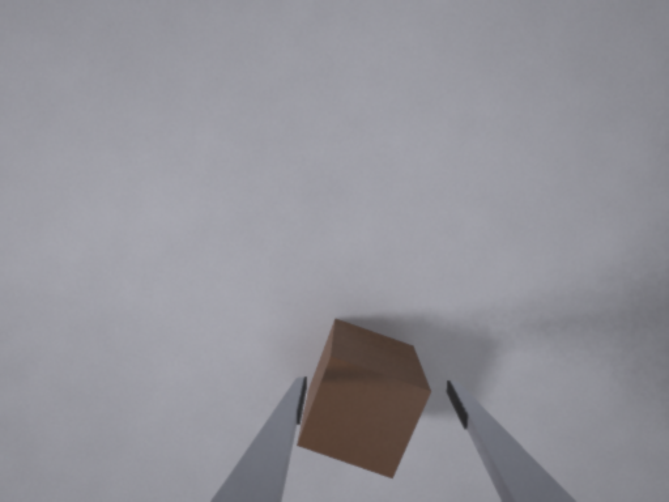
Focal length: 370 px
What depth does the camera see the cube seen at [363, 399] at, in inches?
About 4.6 inches from the camera.
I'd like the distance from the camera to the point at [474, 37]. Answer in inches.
Maybe 5.0 inches.
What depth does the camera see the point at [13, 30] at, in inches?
The depth is 5.2 inches.
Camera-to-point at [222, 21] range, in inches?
The point at [222, 21] sits about 5.1 inches away.
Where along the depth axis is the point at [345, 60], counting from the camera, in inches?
The depth is 5.1 inches.
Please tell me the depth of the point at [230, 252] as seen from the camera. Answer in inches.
Around 5.6 inches.
